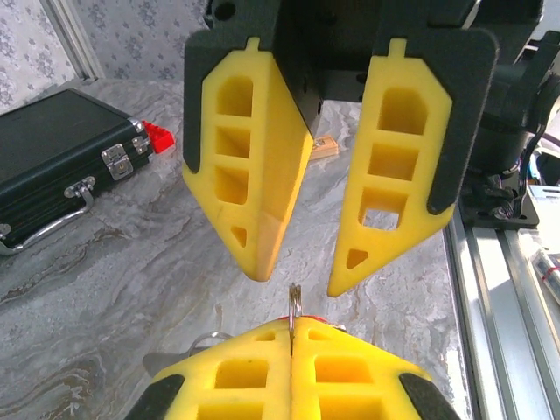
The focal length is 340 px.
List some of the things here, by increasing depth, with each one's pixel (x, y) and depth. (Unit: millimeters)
- black briefcase: [59, 151], 380 mm
- red plastic object: [161, 138], 481 mm

